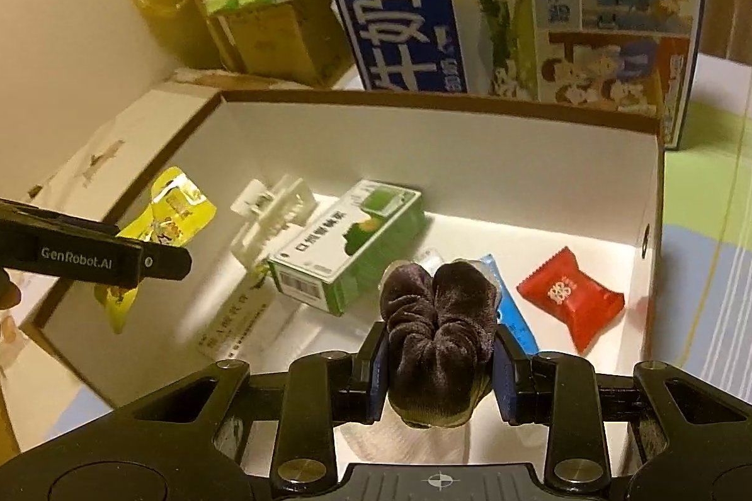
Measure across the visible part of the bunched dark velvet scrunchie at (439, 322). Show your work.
Physical size ~ 4.6 cm
Edges: (438, 268), (442, 427)
Size in pixels = sqrt((442 - 438)**2 + (427 - 268)**2) = 159 px
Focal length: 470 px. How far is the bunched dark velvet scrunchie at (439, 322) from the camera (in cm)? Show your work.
Distance = focal length * physical size / size in pixels = 470 * 4.6 / 159 = 13.6 cm
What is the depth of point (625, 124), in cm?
24.9
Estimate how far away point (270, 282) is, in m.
0.33
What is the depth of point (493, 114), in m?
0.28
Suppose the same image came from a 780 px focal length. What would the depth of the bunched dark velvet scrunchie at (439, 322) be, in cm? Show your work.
Distance = focal length * physical size / size in pixels = 780 * 4.6 / 159 = 22.6 cm
